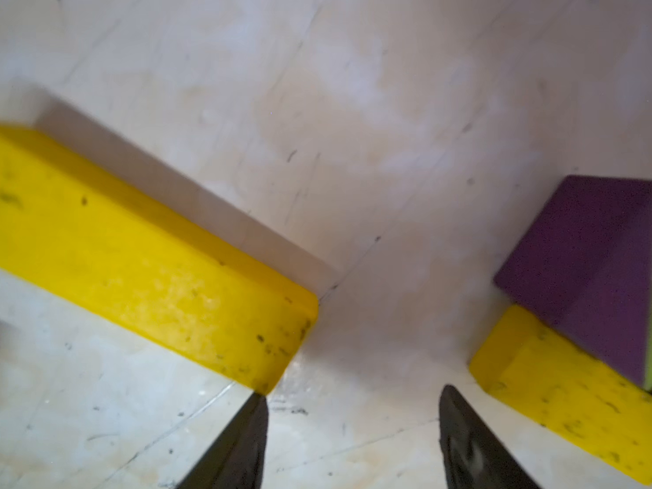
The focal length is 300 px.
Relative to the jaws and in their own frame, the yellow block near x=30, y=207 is 7.7 cm left, 6.3 cm up and 0.4 cm forward.
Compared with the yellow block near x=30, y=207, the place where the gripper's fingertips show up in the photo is lower.
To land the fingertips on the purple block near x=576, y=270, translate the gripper 6.5 cm right, 4.4 cm up and 1.0 cm forward.
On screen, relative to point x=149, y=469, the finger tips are higher.
